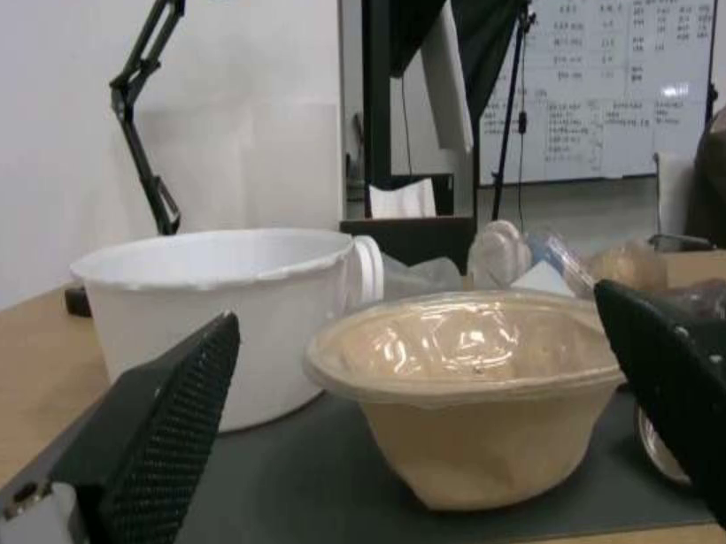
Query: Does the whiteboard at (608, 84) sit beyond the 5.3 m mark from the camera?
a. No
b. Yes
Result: a
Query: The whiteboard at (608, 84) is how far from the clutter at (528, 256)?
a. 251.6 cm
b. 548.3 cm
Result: a
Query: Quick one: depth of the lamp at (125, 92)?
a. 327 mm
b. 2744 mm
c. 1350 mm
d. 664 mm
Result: d
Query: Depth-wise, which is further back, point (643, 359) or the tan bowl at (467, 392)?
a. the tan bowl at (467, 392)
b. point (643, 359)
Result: a
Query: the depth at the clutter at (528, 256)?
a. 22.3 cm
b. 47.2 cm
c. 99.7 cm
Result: b
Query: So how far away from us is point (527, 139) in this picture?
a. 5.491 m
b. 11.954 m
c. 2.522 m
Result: c
